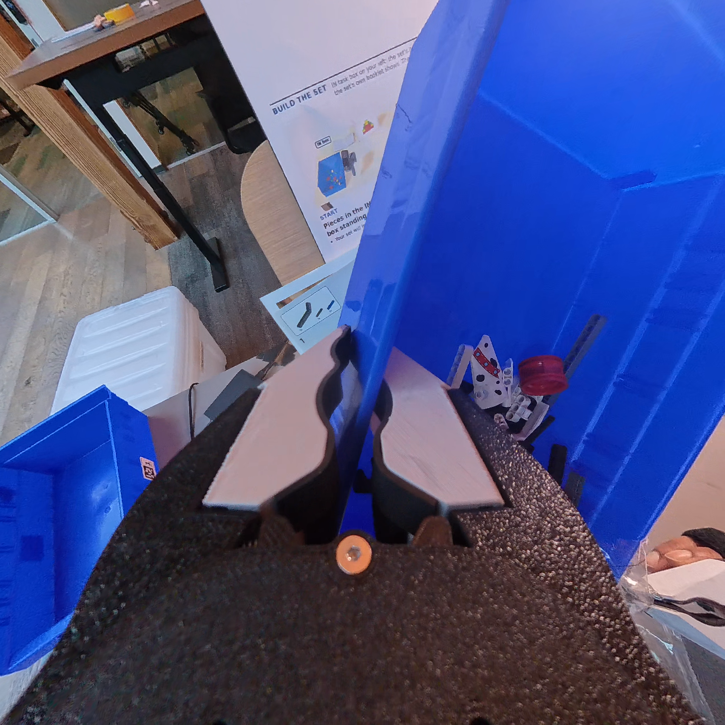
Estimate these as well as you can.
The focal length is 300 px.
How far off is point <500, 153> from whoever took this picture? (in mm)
Approximately 181 millimeters.
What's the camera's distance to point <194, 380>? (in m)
Approximately 1.067 meters.
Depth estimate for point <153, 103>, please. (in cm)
Approximately 377.3 centimeters.
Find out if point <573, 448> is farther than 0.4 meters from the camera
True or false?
False.
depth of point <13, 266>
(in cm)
Approximately 259.9 centimeters.
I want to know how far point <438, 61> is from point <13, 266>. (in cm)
Approximately 397.7 centimeters.
